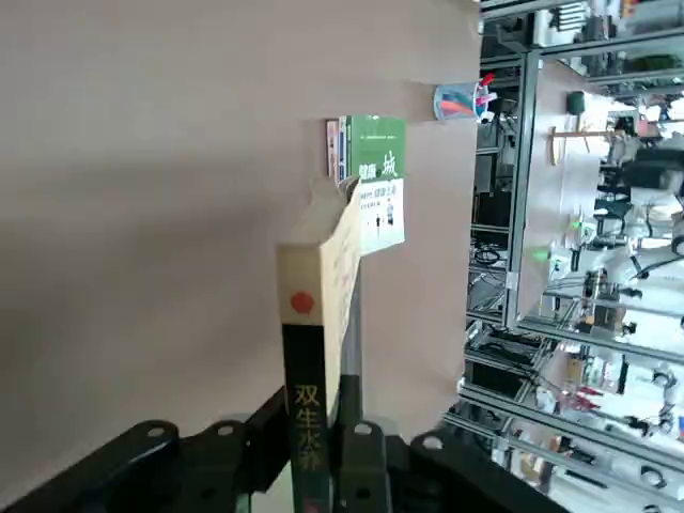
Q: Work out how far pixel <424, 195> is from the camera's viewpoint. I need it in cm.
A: 99.7 cm
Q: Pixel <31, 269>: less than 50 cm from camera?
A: yep
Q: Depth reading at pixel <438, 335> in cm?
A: 119.2 cm
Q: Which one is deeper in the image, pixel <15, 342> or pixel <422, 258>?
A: pixel <422, 258>
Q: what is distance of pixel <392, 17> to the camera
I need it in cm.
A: 78.4 cm
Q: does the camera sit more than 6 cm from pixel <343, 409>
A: yep
